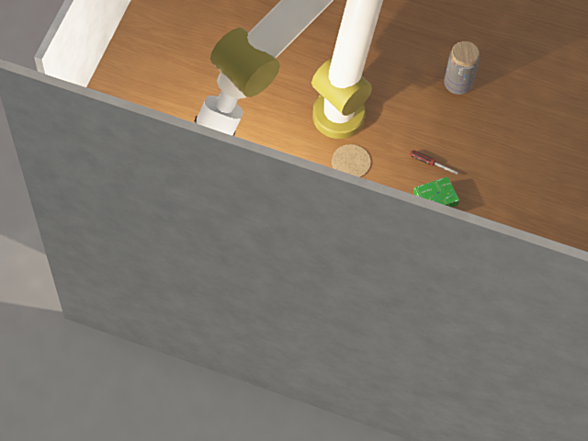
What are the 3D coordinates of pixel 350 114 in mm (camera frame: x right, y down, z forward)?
(142, -267, 3630)

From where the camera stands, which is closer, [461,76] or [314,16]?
[314,16]

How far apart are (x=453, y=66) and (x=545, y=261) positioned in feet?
2.686

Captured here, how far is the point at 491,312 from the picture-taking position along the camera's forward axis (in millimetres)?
3269

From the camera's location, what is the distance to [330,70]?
351.1 centimetres

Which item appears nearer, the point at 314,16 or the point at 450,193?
the point at 314,16

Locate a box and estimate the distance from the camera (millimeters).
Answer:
(438, 192), 3569 millimeters

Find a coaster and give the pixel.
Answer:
[351, 160]

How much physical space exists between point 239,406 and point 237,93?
4.486 ft

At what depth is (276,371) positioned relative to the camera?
160.09 inches

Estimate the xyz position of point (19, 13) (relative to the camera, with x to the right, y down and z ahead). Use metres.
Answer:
(-0.912, -0.689, 4.805)

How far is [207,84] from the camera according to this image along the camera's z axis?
12.241 feet

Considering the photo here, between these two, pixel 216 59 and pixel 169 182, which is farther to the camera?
pixel 169 182

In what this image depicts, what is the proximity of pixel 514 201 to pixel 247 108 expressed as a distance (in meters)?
0.718

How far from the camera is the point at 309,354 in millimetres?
3868

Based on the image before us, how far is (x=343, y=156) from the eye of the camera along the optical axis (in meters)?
3.638

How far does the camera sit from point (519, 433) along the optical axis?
3.822 m

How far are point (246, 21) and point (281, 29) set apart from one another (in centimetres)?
79.5

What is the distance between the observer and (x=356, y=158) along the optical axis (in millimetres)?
3636
